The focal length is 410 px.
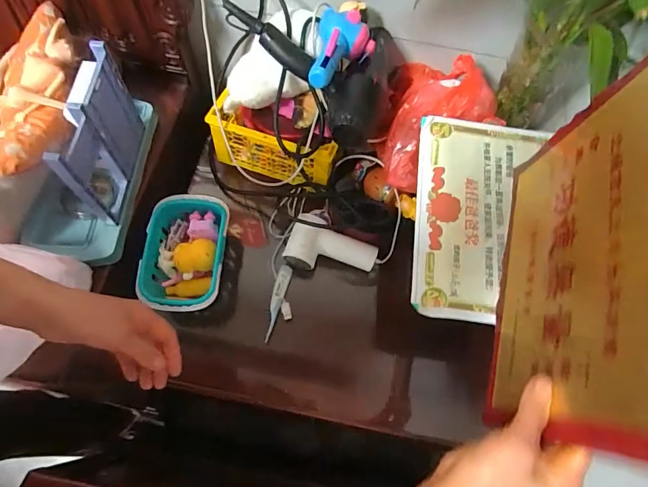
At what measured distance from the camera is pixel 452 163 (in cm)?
57.7

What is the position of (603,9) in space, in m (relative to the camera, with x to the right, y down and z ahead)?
(0.329, -0.276, 0.479)

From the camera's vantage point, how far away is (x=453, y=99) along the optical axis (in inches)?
23.63

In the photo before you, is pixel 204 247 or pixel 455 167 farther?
pixel 204 247

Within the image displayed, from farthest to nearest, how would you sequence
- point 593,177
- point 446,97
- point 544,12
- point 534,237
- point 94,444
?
1. point 94,444
2. point 446,97
3. point 544,12
4. point 534,237
5. point 593,177

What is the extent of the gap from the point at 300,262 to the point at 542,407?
1.400 ft

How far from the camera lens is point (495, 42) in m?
0.657

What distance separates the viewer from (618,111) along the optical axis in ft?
1.106

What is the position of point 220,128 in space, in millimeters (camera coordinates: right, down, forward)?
(-174, -194, 683)

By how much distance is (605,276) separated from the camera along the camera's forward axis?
303 mm

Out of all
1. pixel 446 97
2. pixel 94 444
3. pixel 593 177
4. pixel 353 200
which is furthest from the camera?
pixel 94 444

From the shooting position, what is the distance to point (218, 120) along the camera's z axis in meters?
0.670

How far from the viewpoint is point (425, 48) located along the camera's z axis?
0.712 meters

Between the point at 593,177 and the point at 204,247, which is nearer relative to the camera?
the point at 593,177

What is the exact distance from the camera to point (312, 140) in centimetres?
68.9

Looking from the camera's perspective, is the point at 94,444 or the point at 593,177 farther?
the point at 94,444

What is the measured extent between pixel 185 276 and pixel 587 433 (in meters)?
0.552

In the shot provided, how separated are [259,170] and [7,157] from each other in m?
0.370

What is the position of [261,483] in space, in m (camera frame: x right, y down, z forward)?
(-0.130, 0.501, 0.849)

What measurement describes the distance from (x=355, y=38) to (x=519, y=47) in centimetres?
23.2

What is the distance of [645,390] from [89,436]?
2.997 feet

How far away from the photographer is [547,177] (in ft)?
1.386

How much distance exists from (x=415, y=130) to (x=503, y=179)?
0.492 ft
